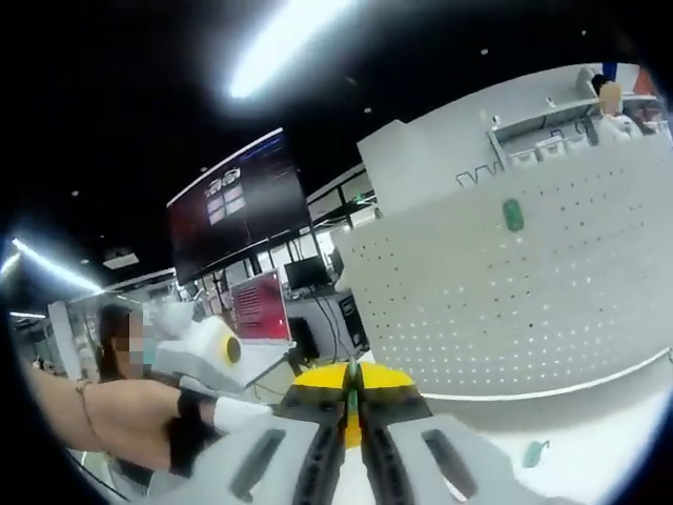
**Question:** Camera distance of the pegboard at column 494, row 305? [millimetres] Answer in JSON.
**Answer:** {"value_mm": 273}

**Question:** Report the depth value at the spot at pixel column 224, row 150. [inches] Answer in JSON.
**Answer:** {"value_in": 88.3}

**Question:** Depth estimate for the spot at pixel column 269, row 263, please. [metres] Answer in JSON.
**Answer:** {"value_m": 5.714}

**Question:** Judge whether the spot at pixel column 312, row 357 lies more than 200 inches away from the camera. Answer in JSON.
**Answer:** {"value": false}

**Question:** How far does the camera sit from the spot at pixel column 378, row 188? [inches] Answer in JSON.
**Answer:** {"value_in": 116.1}

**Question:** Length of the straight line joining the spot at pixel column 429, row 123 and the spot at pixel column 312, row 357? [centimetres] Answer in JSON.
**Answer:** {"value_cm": 334.2}

